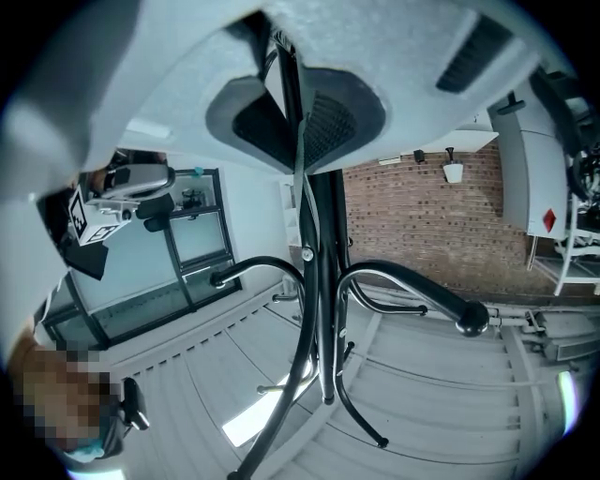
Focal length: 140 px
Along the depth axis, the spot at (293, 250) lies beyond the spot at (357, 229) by 1.0 meters.
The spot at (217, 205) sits 2.2 meters from the camera.
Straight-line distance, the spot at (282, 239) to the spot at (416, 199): 2.4 meters.
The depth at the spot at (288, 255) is 3.0 meters.
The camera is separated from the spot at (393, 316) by 1.7 meters.
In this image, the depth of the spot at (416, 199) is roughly 1.4 meters.
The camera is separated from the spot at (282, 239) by 2.9 meters.
